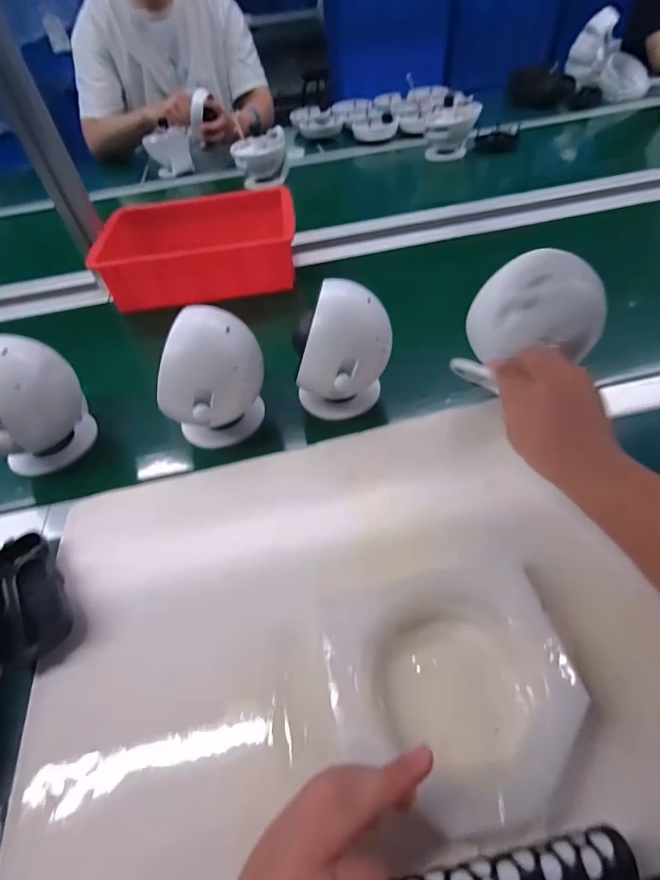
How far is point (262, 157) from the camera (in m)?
0.894
